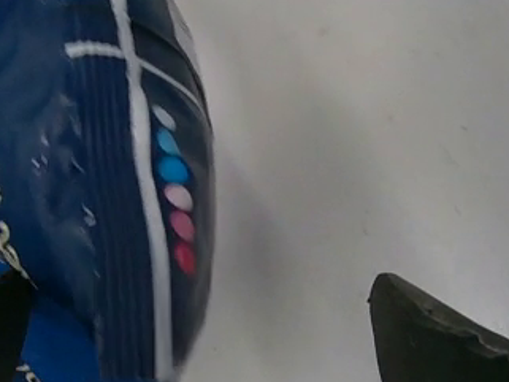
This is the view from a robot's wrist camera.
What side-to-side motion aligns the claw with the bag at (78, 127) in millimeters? 23 millimeters to the left.
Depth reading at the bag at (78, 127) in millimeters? 123 millimeters.
